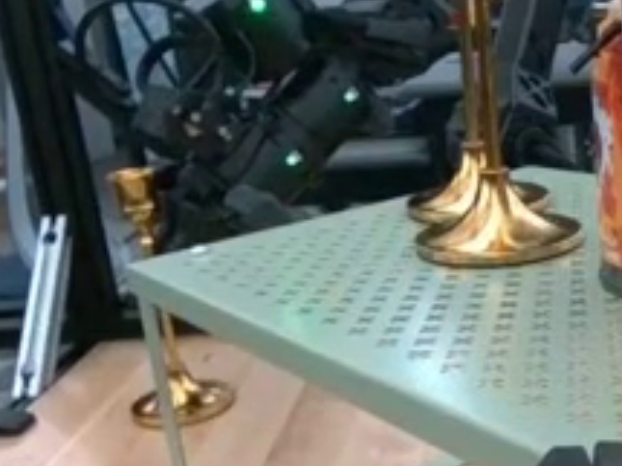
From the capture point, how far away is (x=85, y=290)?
0.819 meters

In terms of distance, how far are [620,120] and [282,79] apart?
1.243ft

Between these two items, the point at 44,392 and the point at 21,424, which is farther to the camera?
the point at 44,392

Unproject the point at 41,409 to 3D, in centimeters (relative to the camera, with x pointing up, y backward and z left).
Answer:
(-12.5, -69.9, 18.3)

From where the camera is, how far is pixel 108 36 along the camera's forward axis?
0.786 meters

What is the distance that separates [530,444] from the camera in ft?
0.644

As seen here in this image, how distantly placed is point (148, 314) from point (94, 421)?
11.22 inches

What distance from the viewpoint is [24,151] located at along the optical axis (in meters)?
0.800

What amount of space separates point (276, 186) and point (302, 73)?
78 mm

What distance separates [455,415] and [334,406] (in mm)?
408

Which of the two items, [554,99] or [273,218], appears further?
[554,99]

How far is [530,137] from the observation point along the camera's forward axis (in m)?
0.700

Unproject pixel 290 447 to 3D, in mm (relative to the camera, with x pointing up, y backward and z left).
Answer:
(-129, -572, 11)

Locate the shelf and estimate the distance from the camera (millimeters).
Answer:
[568, 392], 222 millimeters

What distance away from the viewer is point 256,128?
0.626 meters

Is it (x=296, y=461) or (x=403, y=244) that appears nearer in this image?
(x=403, y=244)

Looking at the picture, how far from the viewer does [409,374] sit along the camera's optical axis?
0.248 m

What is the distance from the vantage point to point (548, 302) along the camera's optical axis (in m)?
0.292
